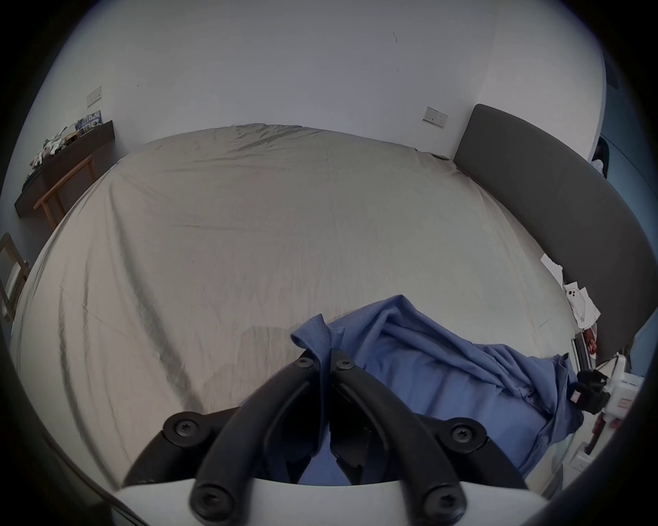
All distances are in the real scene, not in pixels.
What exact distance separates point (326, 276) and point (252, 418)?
209 millimetres

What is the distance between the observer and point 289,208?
338 mm

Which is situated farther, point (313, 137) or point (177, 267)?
point (313, 137)

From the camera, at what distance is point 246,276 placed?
0.229 m

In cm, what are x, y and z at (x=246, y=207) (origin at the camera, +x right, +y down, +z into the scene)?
(-14.9, -10.2, 32.3)

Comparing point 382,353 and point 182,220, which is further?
point 182,220

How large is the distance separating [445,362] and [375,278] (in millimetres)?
142

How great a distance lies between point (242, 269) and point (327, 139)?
754 mm

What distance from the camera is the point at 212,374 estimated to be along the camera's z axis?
5.78 inches

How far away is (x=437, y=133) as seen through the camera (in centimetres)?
94.0

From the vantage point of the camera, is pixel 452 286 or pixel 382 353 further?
pixel 452 286

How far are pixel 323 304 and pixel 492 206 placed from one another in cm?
89.7

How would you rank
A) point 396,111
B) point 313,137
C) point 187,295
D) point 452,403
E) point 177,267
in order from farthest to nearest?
1. point 396,111
2. point 313,137
3. point 177,267
4. point 187,295
5. point 452,403

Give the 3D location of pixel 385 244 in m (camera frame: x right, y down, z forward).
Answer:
(0.093, -0.032, 0.317)

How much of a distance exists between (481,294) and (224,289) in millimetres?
405

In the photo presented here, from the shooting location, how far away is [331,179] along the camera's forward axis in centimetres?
45.2

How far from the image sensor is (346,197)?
1.313ft

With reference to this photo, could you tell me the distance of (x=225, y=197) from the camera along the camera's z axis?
0.335 m

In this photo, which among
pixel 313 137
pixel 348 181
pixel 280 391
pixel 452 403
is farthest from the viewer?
pixel 313 137

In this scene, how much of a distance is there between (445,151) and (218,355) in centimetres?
153.2

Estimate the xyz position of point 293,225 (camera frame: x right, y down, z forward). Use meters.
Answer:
(-0.059, -0.062, 0.308)

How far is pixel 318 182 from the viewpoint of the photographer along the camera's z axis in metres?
0.428

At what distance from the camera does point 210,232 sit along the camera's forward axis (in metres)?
0.269
